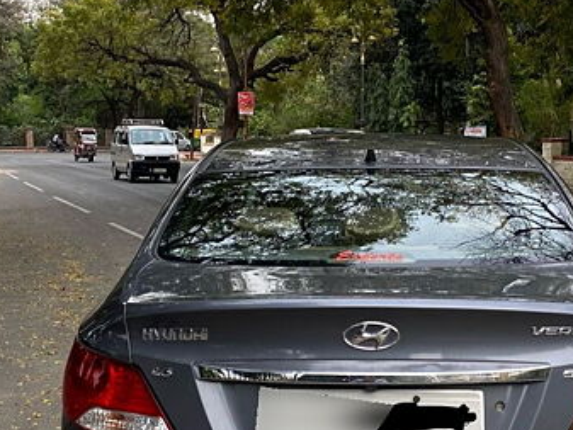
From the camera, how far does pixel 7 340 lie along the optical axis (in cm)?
767

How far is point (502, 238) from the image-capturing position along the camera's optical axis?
122 inches

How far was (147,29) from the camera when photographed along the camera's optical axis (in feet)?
152

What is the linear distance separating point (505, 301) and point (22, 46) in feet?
271

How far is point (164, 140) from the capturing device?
33.6 meters

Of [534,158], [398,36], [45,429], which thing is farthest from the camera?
[398,36]

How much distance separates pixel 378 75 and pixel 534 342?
141ft

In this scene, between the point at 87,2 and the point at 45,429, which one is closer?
the point at 45,429

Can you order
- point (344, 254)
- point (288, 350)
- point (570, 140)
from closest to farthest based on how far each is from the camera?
1. point (288, 350)
2. point (344, 254)
3. point (570, 140)

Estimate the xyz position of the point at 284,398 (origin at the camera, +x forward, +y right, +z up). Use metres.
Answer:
(2.36, 0.00, -0.45)

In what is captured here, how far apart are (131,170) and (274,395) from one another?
101 ft

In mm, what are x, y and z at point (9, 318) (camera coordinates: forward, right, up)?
(8642, -2456, -920)

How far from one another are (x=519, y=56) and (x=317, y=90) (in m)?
21.9

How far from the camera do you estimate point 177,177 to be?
34947mm

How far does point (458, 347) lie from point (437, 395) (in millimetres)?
127

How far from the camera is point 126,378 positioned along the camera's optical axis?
2.49 metres

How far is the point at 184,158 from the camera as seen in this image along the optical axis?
5406 centimetres

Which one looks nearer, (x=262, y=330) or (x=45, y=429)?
(x=262, y=330)

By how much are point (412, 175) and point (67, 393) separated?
57.2 inches

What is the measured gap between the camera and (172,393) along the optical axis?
7.95ft

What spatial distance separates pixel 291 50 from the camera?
40646 mm

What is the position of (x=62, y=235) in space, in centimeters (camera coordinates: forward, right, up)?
(1607, -372, -33)

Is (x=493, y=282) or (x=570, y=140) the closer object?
(x=493, y=282)
